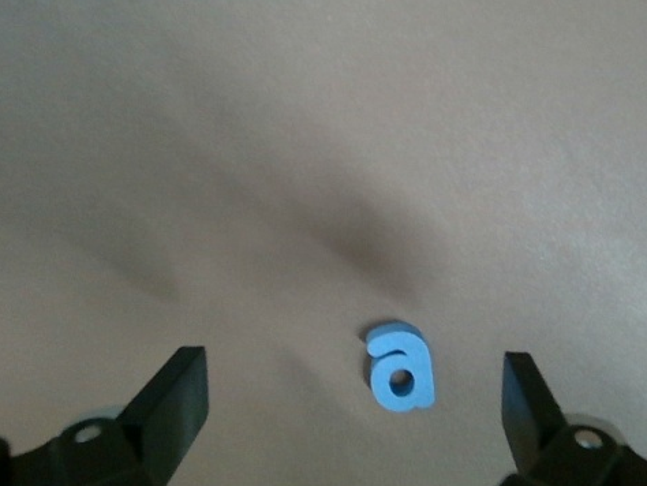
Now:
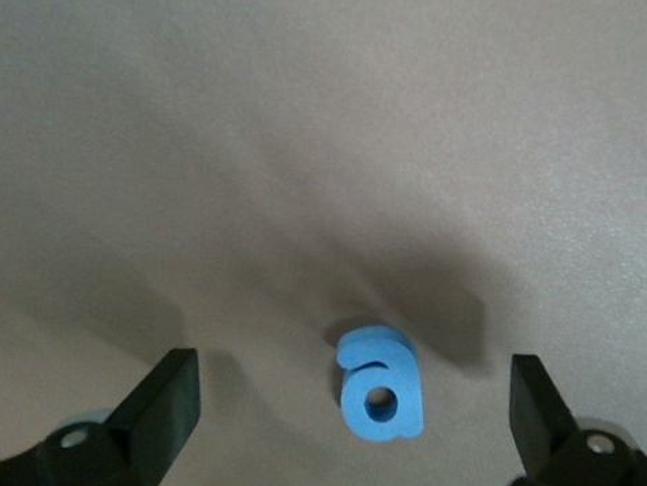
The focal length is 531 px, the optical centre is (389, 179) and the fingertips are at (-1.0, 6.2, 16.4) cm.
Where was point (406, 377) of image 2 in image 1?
[420, 361]
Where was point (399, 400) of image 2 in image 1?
[415, 380]
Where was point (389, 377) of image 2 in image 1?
[408, 362]
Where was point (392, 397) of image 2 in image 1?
[410, 377]
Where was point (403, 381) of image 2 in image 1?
[418, 365]
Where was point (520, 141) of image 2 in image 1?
[493, 167]
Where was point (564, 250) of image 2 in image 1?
[537, 258]
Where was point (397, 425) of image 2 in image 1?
[414, 398]
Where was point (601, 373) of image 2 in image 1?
[571, 353]
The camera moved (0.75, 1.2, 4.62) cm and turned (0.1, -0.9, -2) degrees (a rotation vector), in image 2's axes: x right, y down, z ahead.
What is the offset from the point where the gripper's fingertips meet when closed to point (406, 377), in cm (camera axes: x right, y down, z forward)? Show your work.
Same point in image 1: (420, 361)
Lens distortion: small
Corrected for the turn = (420, 361) rotated by (-0.1, 0.9, 2) degrees = (422, 363)
Parallax in x = 422 - 406 = 16 px
Pixels from centre = 422 - 389 = 33 px
Depth = (focal length * move right - pixels from centre * move ahead) / parallax = (531 * 0.75 - 33 * 4.62) / 16 = (398.25 - 152.46) / 16 = 245.79 / 16 = 15.4 cm
Right of the camera = (x - centre x) * depth / focal length = (406 - 389) * 15.4 / 531 = 0.5 cm
Down from the camera = (y - centre y) * depth / focal length = (377 - 179) * 15.4 / 531 = 5.7 cm
From the fingertips = (right, down, depth) - fingertips = (0.5, 5.7, 15.4) - (-1.0, 6.2, 16.4) = (1.5, -0.5, -1.0) cm
Between the fingers? yes
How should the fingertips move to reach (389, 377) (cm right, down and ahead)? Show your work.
Same point in image 1: (408, 362)
Lens distortion: small
Corrected for the turn = (408, 362) rotated by (-0.1, 0.9, 2) degrees = (410, 364)
Parallax in x = 410 - 389 = 21 px
Pixels from centre = 410 - 389 = 21 px
Depth = (focal length * move right - pixels from centre * move ahead) / parallax = (531 * 0.75 - 21 * 4.62) / 21 = (398.25 - 97.02) / 21 = 301.23 / 21 = 14.3 cm
Right of the camera = (x - centre x) * depth / focal length = (389 - 389) * 14.3 / 531 = 0.0 cm
Down from the camera = (y - centre y) * depth / focal length = (377 - 179) * 14.3 / 531 = 5.3 cm
From the fingertips = (right, down, depth) - fingertips = (0.0, 5.3, 14.3) - (-1.0, 6.2, 16.4) = (1.0, -0.9, -2.1) cm
Between the fingers? maybe
